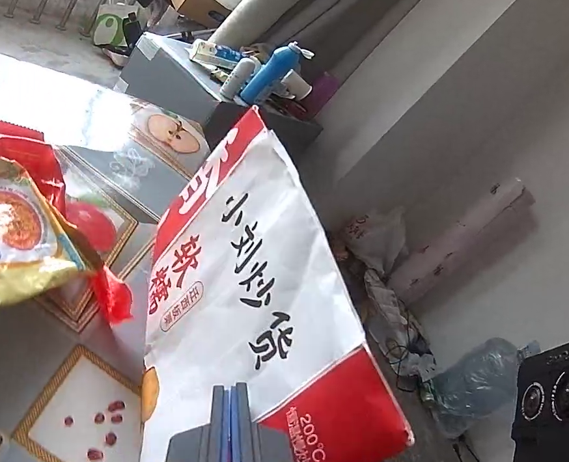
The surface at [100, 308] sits 0.21 metres from the camera.
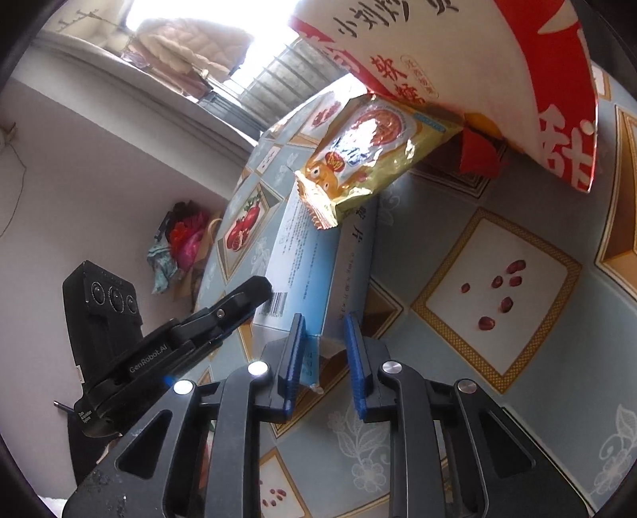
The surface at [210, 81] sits 1.31 metres from the camera.
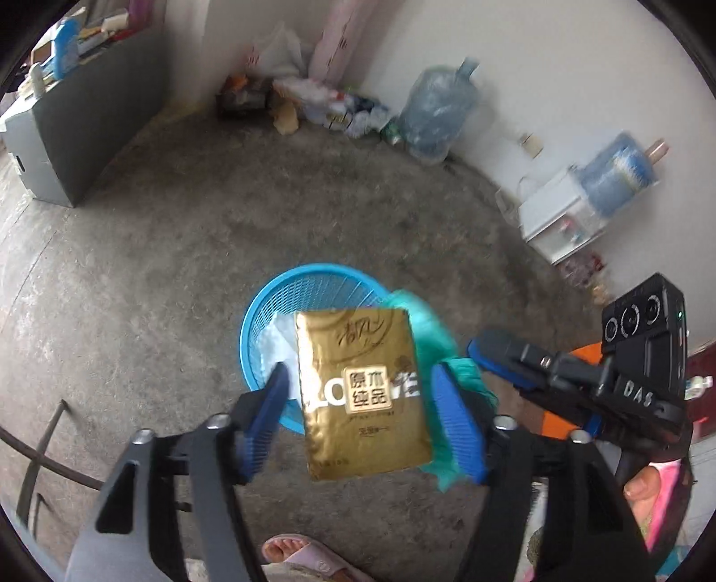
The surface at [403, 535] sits 0.47 metres from the camera.
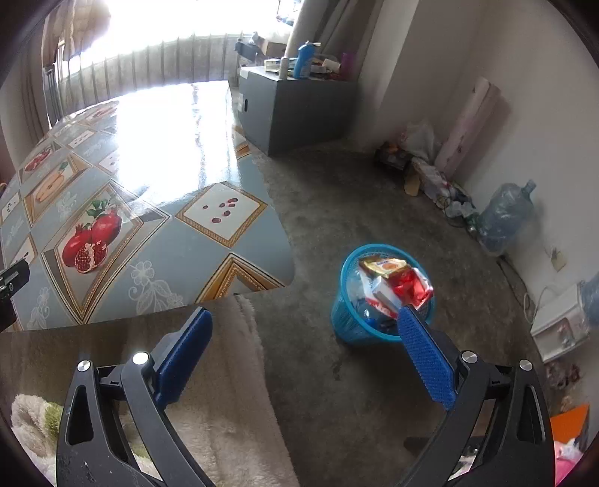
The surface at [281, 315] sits 0.63 metres from the camera.
